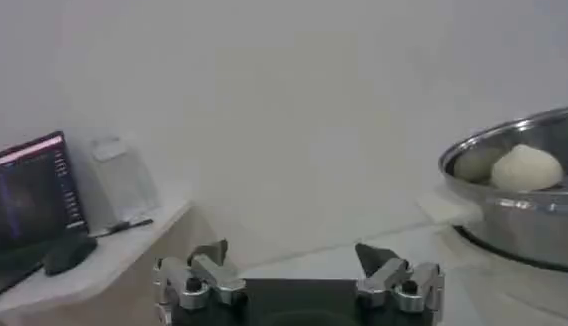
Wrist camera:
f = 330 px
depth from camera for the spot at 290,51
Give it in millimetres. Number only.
697
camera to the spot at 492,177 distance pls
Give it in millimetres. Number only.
464
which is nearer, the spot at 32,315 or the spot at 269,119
spot at 269,119
